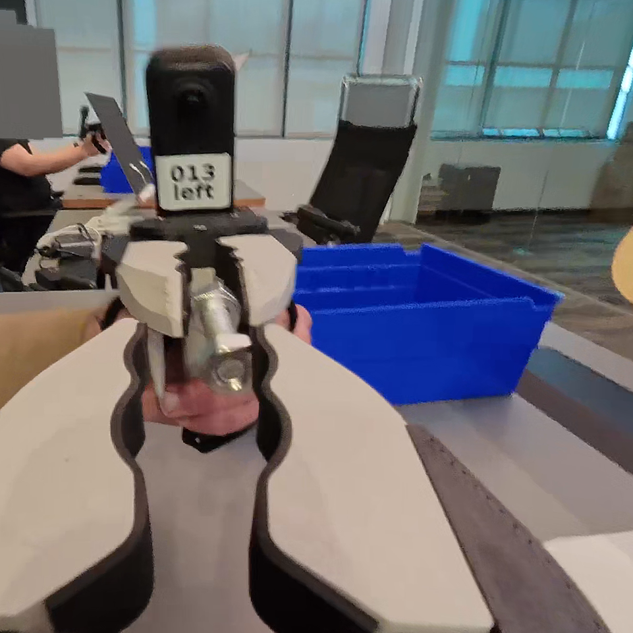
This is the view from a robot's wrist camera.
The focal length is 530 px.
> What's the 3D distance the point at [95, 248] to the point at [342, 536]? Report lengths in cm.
roughly 136.0 centimetres
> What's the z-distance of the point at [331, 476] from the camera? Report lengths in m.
roughly 0.084 metres
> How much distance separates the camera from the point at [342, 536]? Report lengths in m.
roughly 0.074 metres
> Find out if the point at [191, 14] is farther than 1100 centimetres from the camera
no
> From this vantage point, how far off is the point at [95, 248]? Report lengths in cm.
roughly 128.6 centimetres
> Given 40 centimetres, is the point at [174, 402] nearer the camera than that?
yes
